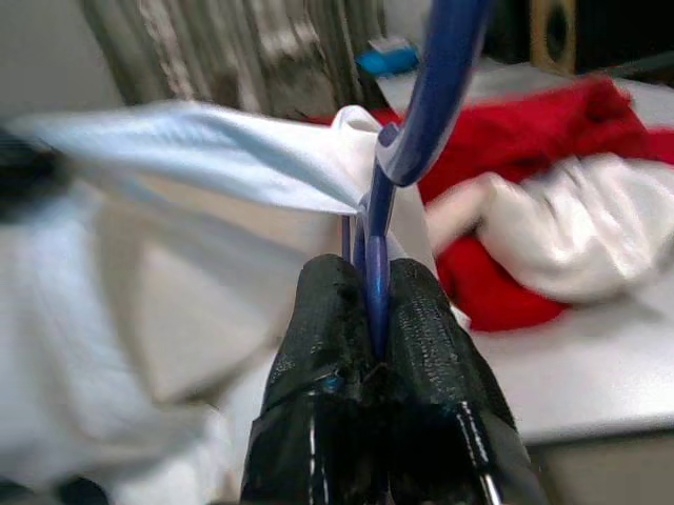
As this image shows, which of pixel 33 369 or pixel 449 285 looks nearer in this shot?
pixel 33 369

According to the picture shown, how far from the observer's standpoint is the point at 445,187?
0.321 m

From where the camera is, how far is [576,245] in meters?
0.272

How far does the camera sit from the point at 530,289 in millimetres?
285

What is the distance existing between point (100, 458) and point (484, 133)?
1.048 feet

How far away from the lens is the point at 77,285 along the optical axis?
0.575ft

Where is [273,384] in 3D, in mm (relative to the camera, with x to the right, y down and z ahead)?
(-10, 19, 62)

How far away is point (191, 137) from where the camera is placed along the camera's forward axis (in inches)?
5.36

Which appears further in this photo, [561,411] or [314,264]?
[561,411]

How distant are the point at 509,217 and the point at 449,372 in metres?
0.245

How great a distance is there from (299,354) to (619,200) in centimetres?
30.8

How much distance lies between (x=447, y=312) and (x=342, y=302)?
0.018 m

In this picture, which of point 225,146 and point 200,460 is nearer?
point 225,146

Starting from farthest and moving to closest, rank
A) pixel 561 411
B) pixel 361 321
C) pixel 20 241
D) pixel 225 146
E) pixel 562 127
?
pixel 562 127 > pixel 561 411 > pixel 20 241 > pixel 225 146 > pixel 361 321

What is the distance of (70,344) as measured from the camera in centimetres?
18.4

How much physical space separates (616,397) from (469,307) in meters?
0.097

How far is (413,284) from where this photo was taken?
0.077 m

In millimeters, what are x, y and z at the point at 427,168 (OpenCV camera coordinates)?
(13, -12, 62)

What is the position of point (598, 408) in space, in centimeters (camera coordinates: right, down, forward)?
(13.9, 8.4, 22.5)

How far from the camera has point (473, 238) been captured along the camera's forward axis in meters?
0.313

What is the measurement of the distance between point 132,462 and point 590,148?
0.361 m

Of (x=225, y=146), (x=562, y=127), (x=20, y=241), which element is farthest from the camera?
(x=562, y=127)

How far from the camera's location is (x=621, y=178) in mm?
306
